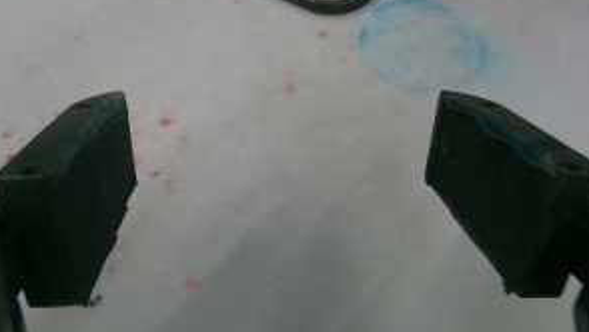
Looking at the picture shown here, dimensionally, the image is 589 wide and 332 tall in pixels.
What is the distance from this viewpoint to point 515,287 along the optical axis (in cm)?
8.5

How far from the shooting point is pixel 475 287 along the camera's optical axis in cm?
12.2

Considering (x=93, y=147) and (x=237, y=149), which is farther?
(x=237, y=149)

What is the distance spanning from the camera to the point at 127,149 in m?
0.104

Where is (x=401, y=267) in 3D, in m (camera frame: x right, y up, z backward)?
(0.029, -0.028, -0.125)

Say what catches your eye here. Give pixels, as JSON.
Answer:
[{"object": "smudged blue ring", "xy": [421, 45]}]

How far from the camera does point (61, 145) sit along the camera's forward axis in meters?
0.080

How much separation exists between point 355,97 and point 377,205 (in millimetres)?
41

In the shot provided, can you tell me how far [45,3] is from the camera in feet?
0.608

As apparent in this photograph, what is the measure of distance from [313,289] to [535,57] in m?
0.115

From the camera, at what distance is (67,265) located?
0.248 feet

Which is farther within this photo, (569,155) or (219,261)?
(219,261)

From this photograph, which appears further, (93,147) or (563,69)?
(563,69)

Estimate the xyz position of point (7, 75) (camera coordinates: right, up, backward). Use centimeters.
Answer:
(-11.6, 3.7, -16.4)

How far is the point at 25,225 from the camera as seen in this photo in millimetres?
72

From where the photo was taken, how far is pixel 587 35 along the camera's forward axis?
0.540ft

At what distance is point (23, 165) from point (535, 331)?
0.124m

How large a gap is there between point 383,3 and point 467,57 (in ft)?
0.133
